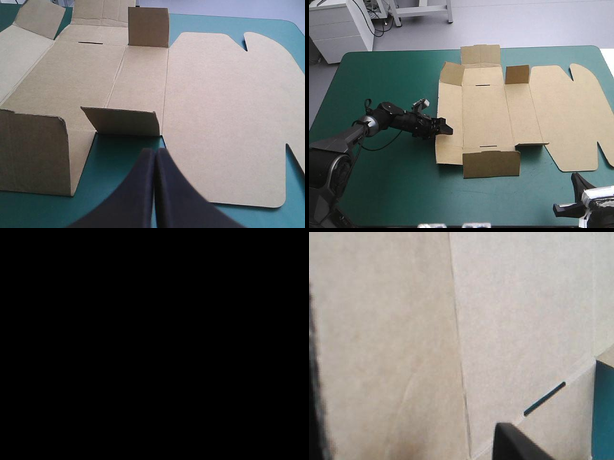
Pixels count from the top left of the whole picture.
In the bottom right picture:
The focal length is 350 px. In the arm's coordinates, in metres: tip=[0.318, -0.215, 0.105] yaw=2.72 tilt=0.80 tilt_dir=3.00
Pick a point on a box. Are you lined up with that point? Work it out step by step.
Box: pixel (395, 347)
Going straight down, the gripper lands at: (414, 445)
Error right in the picture ≈ -0.010 m
Error up in the picture ≈ 0.037 m
Picture right, in the arm's axes = (cos(yaw), sin(yaw)) = (cos(2.72), sin(2.72)) = (-0.912, 0.409)
Picture up, in the arm's axes = (-sin(yaw), cos(yaw)) = (-0.409, -0.912)
Move = error right × picture right + error up × picture up = -0.010 × (-0.912, 0.409) + 0.037 × (-0.409, -0.912) = (-0.006, -0.038) m
Goal = tip + move = (0.318, -0.215) + (-0.006, -0.038) = (0.312, -0.253) m
Length of the move = √((-0.006)² + (-0.038)²) = 0.038 m
Lined up (within 0.02 m)? 0.038 ≥ 0.02, so no
